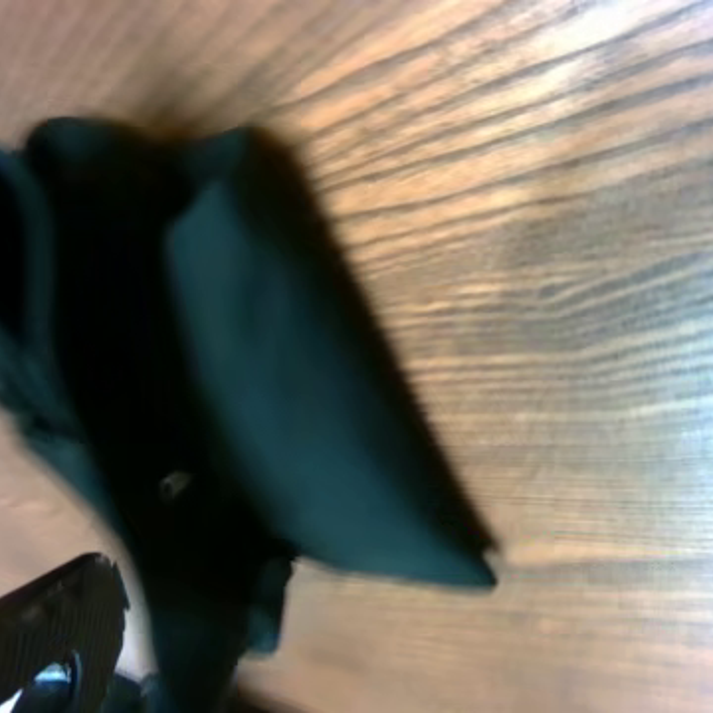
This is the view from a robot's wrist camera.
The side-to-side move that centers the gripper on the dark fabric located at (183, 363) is eight centimetres left.
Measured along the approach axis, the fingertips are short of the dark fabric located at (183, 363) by thirteen centimetres.
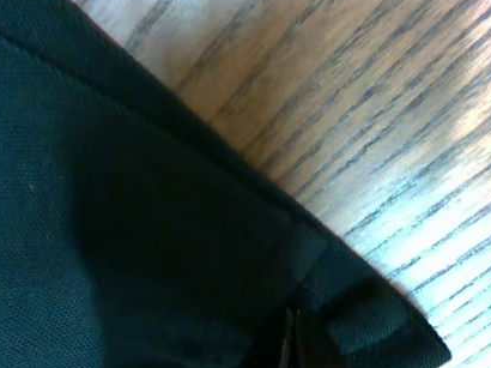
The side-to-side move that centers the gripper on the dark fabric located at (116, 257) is four centimetres left.
